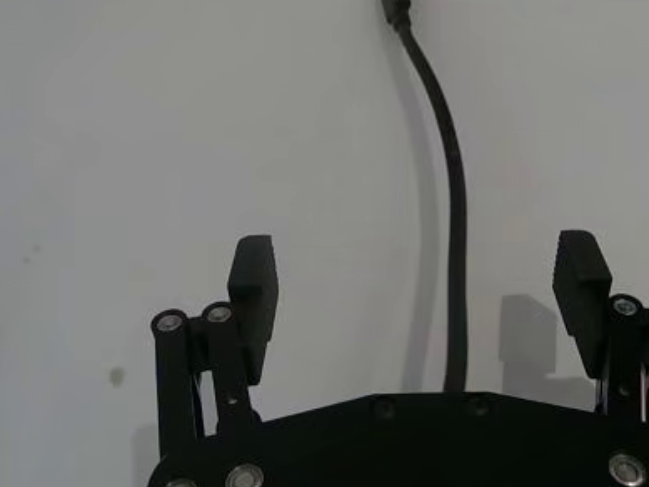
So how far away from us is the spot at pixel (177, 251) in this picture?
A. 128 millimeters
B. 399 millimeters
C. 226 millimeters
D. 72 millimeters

C.

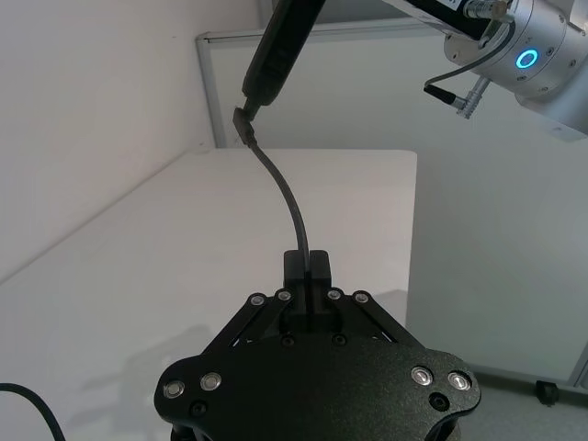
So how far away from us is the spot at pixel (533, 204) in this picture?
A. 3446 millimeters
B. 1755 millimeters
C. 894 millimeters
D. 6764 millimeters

C.

